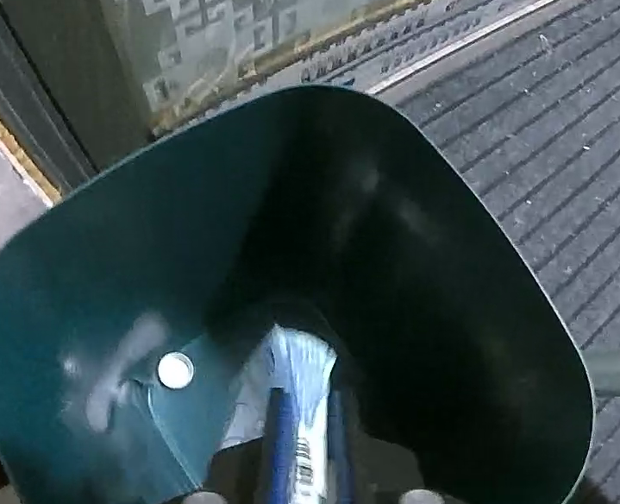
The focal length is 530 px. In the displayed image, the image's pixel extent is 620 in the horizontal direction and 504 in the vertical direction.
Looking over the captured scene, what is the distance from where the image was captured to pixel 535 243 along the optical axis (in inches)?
20.94

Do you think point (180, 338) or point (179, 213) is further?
point (180, 338)

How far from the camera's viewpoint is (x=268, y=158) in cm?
27.7

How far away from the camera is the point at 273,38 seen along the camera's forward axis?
38.1 cm

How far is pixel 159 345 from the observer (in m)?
0.424

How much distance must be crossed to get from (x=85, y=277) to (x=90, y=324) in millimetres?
48

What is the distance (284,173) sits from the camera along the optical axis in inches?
11.61

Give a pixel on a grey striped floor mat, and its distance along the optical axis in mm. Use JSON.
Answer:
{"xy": [616, 131], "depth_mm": 592}

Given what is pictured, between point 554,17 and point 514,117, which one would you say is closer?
point 514,117

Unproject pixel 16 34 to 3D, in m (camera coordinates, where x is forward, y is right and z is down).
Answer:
(0.216, -0.144, -0.108)

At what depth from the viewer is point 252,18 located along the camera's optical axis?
34.3 cm

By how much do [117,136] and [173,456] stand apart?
27.1 cm

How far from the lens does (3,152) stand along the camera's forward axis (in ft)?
0.786

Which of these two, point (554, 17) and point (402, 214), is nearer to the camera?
point (402, 214)

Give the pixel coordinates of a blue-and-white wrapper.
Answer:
[305,442]

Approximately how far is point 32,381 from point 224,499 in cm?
18.8

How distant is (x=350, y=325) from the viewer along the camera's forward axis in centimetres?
42.2

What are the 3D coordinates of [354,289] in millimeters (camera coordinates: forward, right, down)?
(373, 32, 26)

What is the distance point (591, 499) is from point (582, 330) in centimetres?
18.1

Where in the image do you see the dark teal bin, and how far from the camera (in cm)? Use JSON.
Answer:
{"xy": [452, 269], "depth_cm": 25.9}
